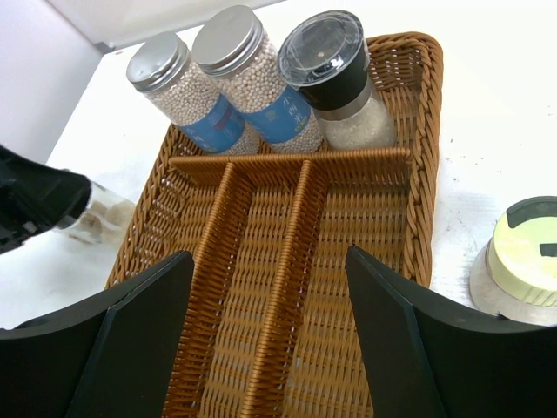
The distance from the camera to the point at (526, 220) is 16.4 centimetres.
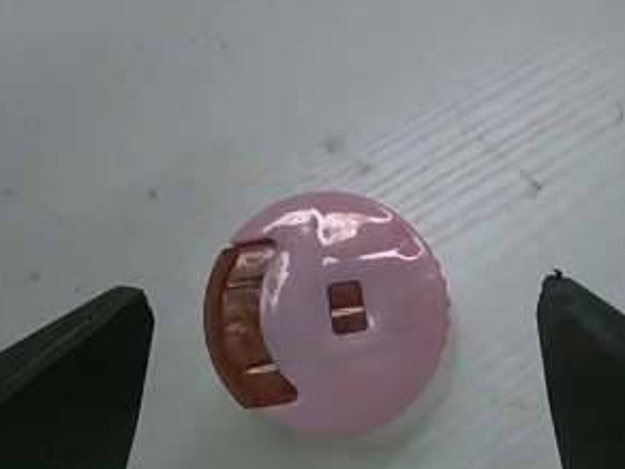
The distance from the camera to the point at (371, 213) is 16.2 centimetres.
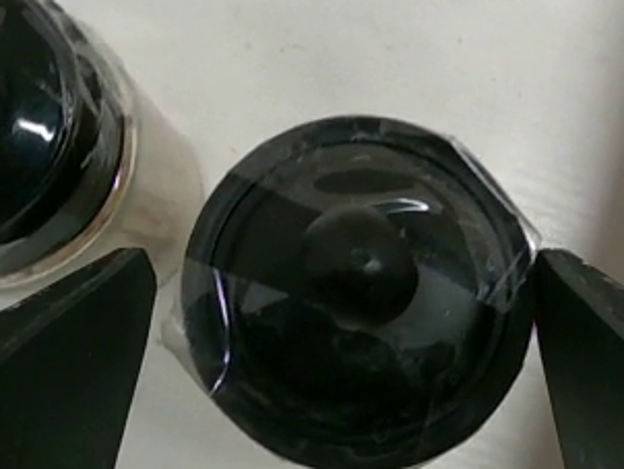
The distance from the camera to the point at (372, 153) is 14.1 centimetres.
